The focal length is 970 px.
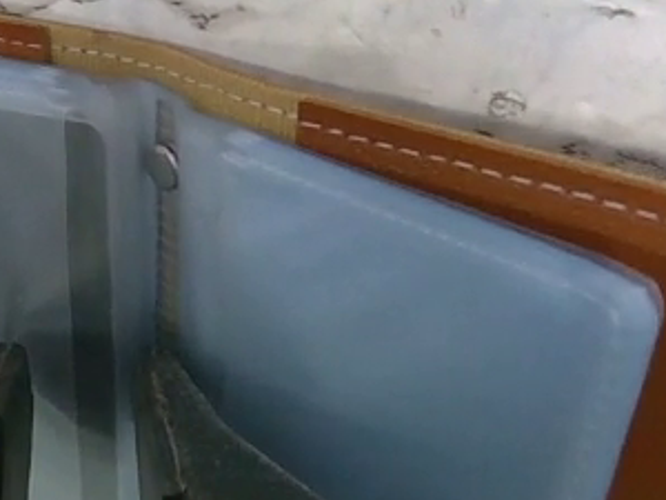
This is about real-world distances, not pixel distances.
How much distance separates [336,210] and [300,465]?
3.6cm

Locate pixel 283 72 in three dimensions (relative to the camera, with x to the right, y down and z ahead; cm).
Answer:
(-0.7, -2.3, 12.4)

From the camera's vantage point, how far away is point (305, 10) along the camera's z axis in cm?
12.0

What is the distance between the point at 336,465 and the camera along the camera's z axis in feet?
0.418

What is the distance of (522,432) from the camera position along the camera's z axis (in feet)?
0.375

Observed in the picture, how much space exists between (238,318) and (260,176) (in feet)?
0.067

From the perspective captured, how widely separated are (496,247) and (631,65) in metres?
0.023

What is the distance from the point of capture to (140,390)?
0.430 ft

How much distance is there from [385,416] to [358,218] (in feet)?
0.082

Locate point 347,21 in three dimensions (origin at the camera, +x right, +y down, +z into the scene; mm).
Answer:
(1, -27, 118)

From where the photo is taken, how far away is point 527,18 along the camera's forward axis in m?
0.111

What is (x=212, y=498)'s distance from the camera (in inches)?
3.35

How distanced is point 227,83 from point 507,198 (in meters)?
0.038

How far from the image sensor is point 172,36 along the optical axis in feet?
0.418

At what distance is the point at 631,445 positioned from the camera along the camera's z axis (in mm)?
118

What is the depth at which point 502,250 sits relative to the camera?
109 mm

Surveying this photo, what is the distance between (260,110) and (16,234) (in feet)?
0.148

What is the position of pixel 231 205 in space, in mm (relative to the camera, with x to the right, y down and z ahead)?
(-13, -6, 123)
